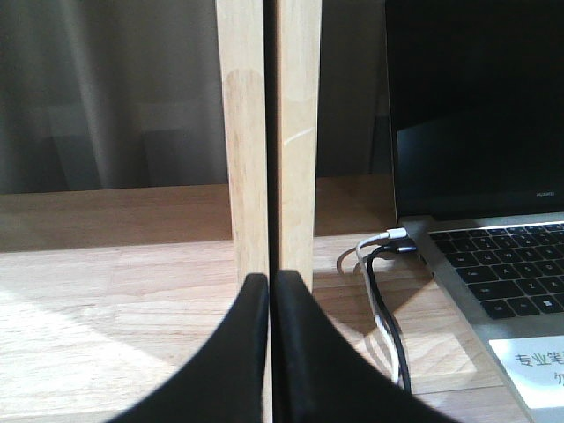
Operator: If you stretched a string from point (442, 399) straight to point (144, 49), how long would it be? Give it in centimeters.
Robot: Best guess: 49.0 cm.
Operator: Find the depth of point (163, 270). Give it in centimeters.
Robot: Somewhere near 38.1 cm.
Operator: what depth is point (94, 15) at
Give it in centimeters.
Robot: Estimated at 51.8 cm.
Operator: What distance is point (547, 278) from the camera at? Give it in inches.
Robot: Its depth is about 13.6 in.
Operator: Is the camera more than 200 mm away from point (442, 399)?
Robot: Yes
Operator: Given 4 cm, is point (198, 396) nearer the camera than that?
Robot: No
